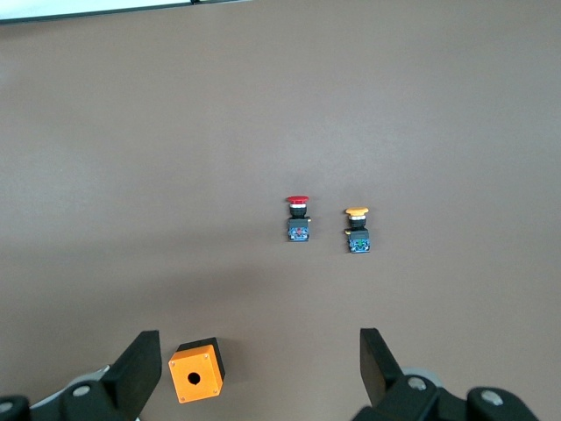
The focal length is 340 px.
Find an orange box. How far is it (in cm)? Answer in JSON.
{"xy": [195, 364], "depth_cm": 57.2}
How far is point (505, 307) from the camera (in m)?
0.624
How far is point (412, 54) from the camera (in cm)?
58.5
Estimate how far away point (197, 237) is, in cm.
61.7
